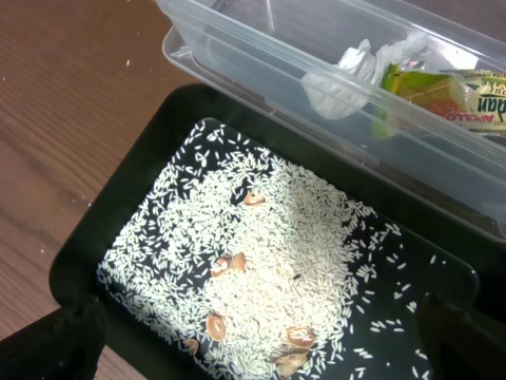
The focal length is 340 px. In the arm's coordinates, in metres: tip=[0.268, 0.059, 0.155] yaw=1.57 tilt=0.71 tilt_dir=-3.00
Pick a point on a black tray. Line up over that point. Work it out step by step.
Black tray: at (196, 103)
Spot straight below the gripper: (281, 291)
Error right in the picture ≈ -0.066 m
Error up in the picture ≈ 0.142 m
Picture right, in the arm's axes = (cos(yaw), sin(yaw)) = (cos(1.57), sin(1.57)) = (0.001, 1.000)
Picture up, in the arm's axes = (-sin(yaw), cos(yaw)) = (-1.000, 0.001)
Move = error right × picture right + error up × picture up = -0.066 × (0.001, 1.000) + 0.142 × (-1.000, 0.001) = (-0.142, -0.066) m
Target = tip + move = (0.268, 0.059) + (-0.142, -0.066) = (0.126, -0.007) m
Length of the move = √((-0.142)² + (-0.066)²) = 0.157 m
Lined up before the move (within 0.02 m)? 0.157 ≥ 0.02, so no
